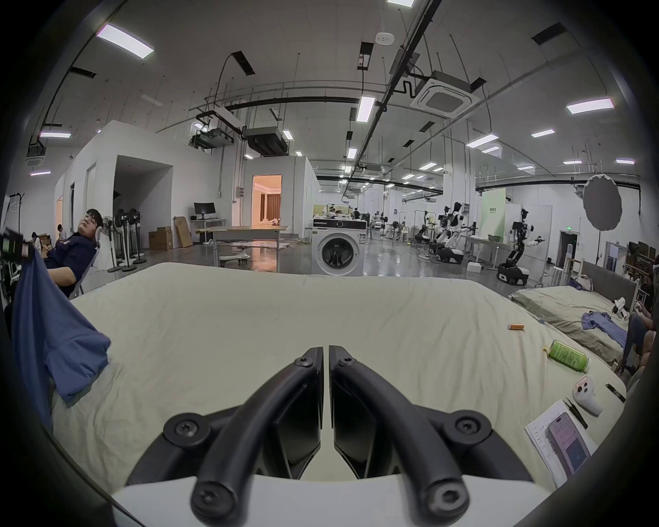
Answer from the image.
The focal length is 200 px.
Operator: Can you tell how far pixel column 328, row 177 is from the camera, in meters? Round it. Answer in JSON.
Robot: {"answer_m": 7.69}
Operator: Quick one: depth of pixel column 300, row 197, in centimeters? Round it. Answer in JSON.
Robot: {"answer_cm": 652}
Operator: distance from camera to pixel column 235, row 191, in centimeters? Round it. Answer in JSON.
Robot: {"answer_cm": 596}
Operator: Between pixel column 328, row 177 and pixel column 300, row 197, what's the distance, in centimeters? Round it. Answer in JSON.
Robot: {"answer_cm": 201}
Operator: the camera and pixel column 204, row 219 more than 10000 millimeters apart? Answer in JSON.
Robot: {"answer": false}
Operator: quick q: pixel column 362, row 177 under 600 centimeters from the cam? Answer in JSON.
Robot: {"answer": false}
